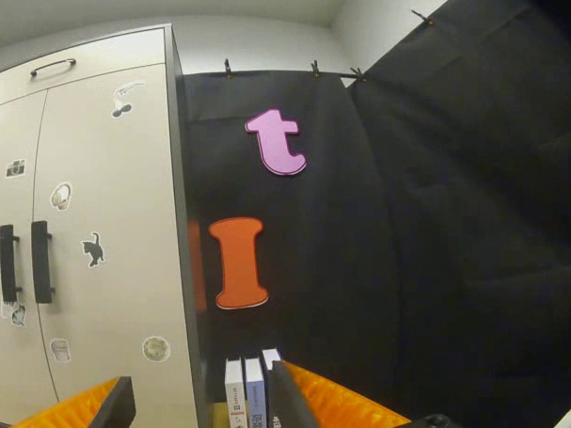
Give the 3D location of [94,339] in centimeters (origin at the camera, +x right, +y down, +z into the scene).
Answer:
(-27.5, 21.3, 34.1)

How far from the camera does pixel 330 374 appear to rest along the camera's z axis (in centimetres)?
89.9

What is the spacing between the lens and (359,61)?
1725 millimetres

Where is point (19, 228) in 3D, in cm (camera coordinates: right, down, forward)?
(-43.0, 1.4, 34.7)

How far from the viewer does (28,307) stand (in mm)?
322

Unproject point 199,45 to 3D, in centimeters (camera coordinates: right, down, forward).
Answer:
(-41.1, -116.7, 149.5)

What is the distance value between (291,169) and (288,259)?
0.340 metres

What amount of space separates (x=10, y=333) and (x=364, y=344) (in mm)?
1029

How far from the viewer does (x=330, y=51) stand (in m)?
1.769

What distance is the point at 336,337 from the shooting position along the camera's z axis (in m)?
0.930

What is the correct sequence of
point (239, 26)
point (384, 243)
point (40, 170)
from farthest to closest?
1. point (239, 26)
2. point (384, 243)
3. point (40, 170)

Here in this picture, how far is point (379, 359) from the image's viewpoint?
0.943 m

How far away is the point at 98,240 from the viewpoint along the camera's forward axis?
1.242ft

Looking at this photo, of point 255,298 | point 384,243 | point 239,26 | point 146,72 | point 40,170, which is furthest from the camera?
point 239,26

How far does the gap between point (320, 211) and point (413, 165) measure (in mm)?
388

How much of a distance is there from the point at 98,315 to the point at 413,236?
95.7 cm

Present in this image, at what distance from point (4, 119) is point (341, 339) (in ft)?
3.883

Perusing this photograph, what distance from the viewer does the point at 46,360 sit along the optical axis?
30.8cm

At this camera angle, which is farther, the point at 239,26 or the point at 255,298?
the point at 239,26

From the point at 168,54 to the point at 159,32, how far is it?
4.00 inches

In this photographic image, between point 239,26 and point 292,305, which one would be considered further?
point 239,26

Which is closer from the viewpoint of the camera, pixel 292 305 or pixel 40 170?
pixel 40 170

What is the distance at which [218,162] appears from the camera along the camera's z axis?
96.7 cm
